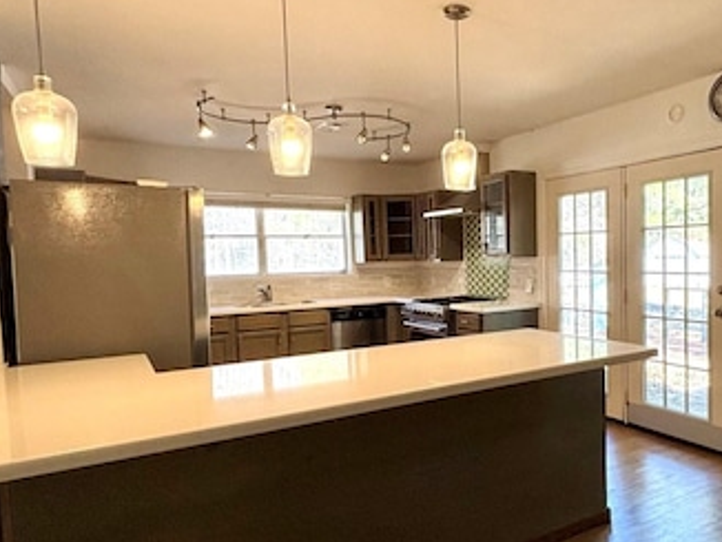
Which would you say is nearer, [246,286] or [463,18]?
[463,18]

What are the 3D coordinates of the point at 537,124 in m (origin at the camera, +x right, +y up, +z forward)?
(1.47, 1.20, 4.66)

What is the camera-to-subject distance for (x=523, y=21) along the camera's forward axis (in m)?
2.59

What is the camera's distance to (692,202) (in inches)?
131

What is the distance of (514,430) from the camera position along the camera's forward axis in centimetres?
238

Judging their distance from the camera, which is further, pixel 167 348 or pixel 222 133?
pixel 222 133

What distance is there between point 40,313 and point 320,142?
3.09 metres

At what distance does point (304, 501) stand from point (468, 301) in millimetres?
3428

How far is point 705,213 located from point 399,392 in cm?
258

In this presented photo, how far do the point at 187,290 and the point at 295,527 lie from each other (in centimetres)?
140

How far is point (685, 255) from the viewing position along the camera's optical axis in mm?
3396

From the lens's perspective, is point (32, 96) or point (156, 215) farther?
point (156, 215)

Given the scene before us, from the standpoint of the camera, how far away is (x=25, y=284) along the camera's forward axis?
2.82 metres

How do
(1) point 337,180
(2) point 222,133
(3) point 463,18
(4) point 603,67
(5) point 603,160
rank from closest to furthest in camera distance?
1. (3) point 463,18
2. (4) point 603,67
3. (5) point 603,160
4. (2) point 222,133
5. (1) point 337,180

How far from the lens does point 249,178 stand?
5921mm

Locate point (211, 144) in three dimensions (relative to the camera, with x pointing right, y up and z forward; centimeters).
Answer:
(-122, 111, 571)

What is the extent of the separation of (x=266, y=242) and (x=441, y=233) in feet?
5.62

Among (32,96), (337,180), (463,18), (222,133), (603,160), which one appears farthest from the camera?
(337,180)

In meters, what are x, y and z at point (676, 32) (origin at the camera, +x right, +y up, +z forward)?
(1.51, 1.15, 2.58)

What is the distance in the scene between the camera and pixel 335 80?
3.62 m

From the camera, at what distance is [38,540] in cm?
178

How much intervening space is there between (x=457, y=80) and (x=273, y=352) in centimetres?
297

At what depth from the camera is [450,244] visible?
5776 mm
